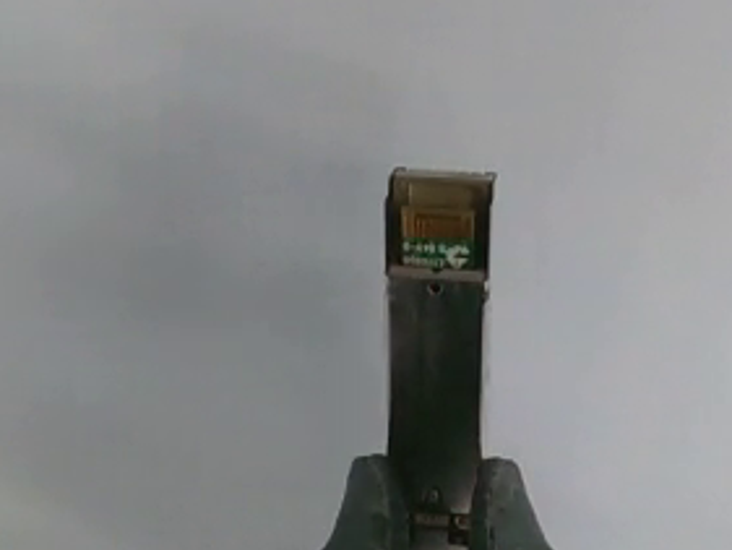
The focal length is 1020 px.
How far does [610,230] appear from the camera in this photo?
0.17 metres

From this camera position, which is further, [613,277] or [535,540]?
[613,277]

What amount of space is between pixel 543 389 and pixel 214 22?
0.08 metres

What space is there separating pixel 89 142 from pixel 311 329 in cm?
5.0

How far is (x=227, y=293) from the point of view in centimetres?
18.6

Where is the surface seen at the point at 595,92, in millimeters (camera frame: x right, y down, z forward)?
(36, -28, 160)

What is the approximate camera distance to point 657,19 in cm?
15.4

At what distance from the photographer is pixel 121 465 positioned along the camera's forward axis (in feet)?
0.67

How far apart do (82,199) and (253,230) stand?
31mm

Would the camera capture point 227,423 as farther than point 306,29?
Yes

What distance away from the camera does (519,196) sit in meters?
0.17

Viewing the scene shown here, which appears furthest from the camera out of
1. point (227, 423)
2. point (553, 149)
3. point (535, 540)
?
point (227, 423)

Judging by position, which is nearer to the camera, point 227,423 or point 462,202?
point 462,202

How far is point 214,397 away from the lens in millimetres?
194

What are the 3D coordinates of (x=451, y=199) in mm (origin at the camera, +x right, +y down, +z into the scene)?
(9, -8, 111)

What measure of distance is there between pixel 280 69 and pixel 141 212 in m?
0.04

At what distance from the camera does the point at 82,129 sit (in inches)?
7.16

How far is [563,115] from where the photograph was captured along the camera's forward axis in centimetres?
16.2

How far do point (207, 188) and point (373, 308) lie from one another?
35mm

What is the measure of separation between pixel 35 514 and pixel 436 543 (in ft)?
0.43

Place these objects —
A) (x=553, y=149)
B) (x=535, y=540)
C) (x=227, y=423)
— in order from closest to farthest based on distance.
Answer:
1. (x=535, y=540)
2. (x=553, y=149)
3. (x=227, y=423)

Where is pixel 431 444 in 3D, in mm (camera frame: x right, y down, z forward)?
(8, 21, 126)

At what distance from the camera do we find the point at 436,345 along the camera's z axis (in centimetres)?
12.0
